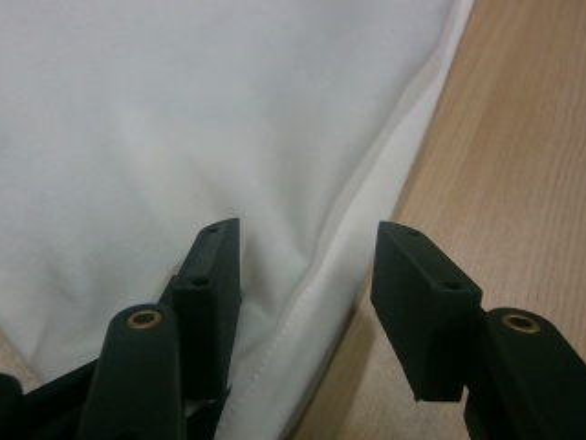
* **viewer distance to the surface at (407, 140) (millimetres):** 138
* **the surface at (152, 55) camera distance (millimetres):** 134
* **more remote of the surface at (359, 63) and the surface at (174, 162):** surface at (359, 63)
* **depth to the surface at (92, 252) (millimetres):** 91
* **sensor-to-surface at (347, 211) distance (millimetres):** 108
* **the surface at (284, 402) z distance from camera (millimetres):** 82
* **spatial distance the surface at (347, 211) to the surface at (152, 55) (millimetres):** 87
